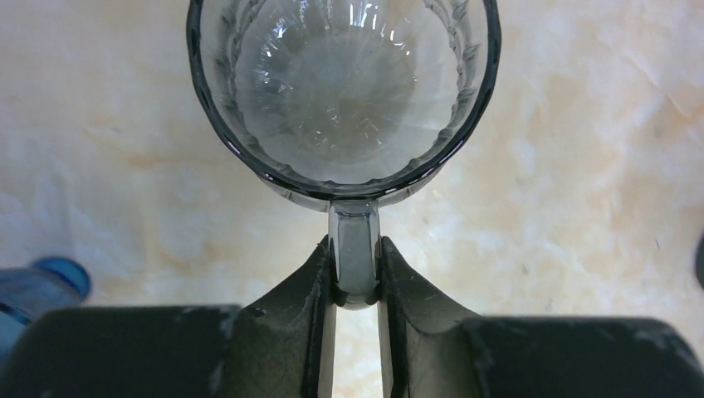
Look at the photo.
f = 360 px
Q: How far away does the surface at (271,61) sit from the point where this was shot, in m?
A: Approximately 0.166 meters.
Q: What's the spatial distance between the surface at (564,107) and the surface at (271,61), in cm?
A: Approximately 16.9 centimeters.
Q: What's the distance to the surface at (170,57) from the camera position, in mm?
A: Approximately 168 millimeters.
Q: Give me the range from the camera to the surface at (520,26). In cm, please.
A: Approximately 19.3 centimeters.
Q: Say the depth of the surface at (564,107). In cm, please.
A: Approximately 21.1 centimeters.
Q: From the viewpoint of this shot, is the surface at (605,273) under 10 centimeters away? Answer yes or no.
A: No.
